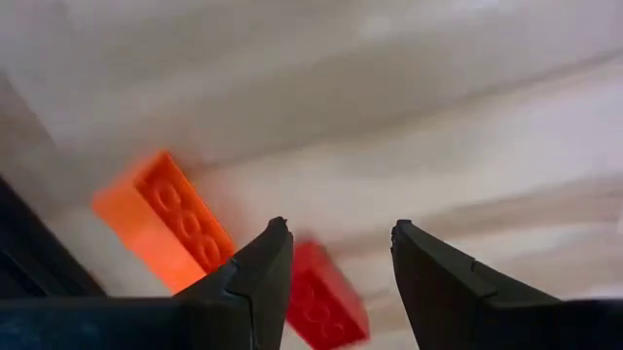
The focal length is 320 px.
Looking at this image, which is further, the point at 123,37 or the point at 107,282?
the point at 107,282

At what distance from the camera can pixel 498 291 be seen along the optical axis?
60 mm

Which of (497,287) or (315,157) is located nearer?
(497,287)

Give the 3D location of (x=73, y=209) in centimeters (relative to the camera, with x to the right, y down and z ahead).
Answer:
(-12.0, 1.6, 15.5)

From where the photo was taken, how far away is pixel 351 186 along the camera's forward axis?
6.00 inches

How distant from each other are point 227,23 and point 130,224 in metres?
0.085

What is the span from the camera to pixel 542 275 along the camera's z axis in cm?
18.8

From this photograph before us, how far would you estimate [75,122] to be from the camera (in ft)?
0.436

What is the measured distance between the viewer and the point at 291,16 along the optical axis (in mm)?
115

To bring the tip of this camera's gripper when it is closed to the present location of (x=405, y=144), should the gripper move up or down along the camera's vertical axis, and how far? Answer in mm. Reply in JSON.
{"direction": "up", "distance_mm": 34}

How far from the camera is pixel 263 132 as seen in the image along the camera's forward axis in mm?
137

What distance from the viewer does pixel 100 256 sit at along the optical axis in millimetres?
171

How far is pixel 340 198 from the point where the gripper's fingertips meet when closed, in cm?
4.7

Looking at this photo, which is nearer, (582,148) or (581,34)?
(581,34)

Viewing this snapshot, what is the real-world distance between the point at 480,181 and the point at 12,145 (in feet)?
0.705

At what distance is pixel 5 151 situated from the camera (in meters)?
0.139

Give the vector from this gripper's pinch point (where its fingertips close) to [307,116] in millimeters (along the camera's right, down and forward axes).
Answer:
(-13, -45, 25)

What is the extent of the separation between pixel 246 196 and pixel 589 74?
0.514 feet

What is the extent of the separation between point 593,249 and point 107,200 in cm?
24.6

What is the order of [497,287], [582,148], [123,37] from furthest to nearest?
1. [582,148]
2. [123,37]
3. [497,287]

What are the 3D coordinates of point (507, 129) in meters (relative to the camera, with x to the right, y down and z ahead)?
(0.086, -0.022, 0.139)

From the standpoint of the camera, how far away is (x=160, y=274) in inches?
5.30

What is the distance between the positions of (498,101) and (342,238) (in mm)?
98

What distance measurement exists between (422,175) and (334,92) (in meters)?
0.059

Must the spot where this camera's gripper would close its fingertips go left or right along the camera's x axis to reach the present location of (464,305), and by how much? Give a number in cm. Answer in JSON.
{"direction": "right", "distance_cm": 2.0}

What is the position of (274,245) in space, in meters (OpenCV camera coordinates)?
(-0.010, 0.018, 0.083)

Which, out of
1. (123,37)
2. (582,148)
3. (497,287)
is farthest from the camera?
(582,148)
